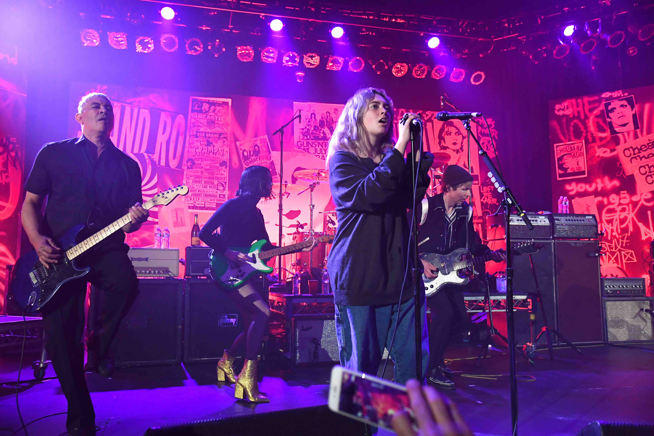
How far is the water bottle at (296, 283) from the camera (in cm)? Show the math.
Edge pixels: (296, 272), (296, 295)
True size across the line of sight ≈ 21.1 cm
Size in pixels = 295 - 272 = 23 px
Focal length ≈ 560 px
Depth = focal length × true size / size in pixels = 560 × 21.1 / 23 = 513.7 cm
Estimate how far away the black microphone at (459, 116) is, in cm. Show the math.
Edge pixels: (435, 115), (481, 115)
True size across the line of sight ≈ 22.3 cm
Size in pixels = 481 - 435 = 46 px
Depth = focal length × true size / size in pixels = 560 × 22.3 / 46 = 271.5 cm
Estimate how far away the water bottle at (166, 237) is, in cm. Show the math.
Edge pixels: (166, 226), (165, 248)
True size across the line of sight ≈ 20.4 cm
Size in pixels = √((166 - 165)² + (248 - 226)²) = 22 px
Depth = focal length × true size / size in pixels = 560 × 20.4 / 22 = 519.3 cm
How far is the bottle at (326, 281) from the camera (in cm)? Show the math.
Edge pixels: (326, 268), (326, 294)
True size across the line of sight ≈ 24.8 cm
Size in pixels = 294 - 268 = 26 px
Depth = focal length × true size / size in pixels = 560 × 24.8 / 26 = 534.2 cm
